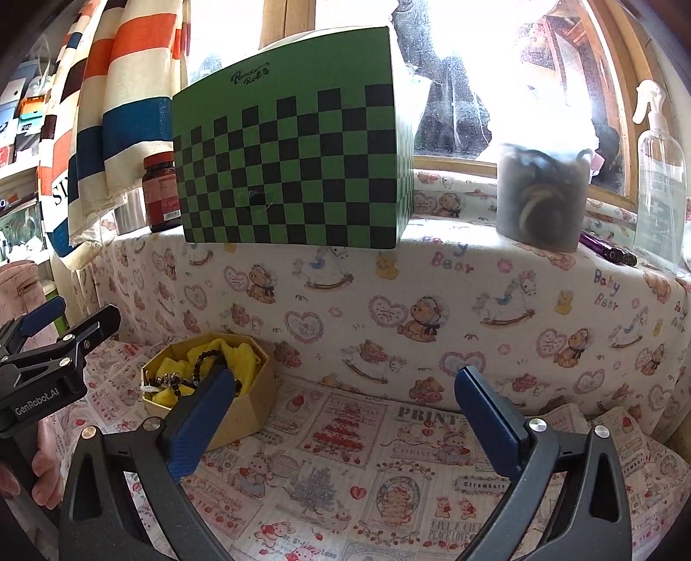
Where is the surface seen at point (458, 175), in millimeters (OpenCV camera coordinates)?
(116, -118, 235)

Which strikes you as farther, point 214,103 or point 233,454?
point 233,454

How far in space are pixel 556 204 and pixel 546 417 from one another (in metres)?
0.178

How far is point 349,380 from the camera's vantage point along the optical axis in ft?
0.755

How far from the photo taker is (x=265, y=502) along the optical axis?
12.8 centimetres

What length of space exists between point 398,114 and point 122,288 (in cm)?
45.1

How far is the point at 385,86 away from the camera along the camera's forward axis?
0.105 meters

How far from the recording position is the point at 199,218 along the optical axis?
0.589 feet

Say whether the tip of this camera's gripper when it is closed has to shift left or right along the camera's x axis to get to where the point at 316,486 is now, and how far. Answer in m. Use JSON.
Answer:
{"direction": "left", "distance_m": 0.021}

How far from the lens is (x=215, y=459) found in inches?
6.03

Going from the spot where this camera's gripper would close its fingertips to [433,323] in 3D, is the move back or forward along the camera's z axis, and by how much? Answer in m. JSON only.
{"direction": "forward", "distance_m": 0.049}

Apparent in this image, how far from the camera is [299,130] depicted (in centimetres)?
12.8

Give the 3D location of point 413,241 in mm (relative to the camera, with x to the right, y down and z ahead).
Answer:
(44, -32, 164)

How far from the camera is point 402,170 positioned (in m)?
0.146

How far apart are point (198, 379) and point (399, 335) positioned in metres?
0.184

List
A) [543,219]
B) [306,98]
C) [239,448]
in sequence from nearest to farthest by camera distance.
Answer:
[306,98]
[543,219]
[239,448]

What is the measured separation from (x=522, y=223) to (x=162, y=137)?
0.400 m

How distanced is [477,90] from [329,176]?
0.536 m

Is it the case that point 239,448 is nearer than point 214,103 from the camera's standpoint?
No

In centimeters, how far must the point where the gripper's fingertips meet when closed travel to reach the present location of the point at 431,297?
7.8

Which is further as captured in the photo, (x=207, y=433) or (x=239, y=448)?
(x=239, y=448)

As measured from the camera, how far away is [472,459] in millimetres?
152

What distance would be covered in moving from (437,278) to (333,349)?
106 millimetres

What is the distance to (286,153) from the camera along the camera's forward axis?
13.7 cm

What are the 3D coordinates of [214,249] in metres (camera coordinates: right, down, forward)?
(-0.118, -0.037, 0.216)

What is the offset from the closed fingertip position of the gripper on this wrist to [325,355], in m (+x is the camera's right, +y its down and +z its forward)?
(-0.019, 0.020, 0.098)

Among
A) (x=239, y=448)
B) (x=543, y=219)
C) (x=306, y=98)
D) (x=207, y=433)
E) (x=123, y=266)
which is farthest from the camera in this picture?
(x=123, y=266)
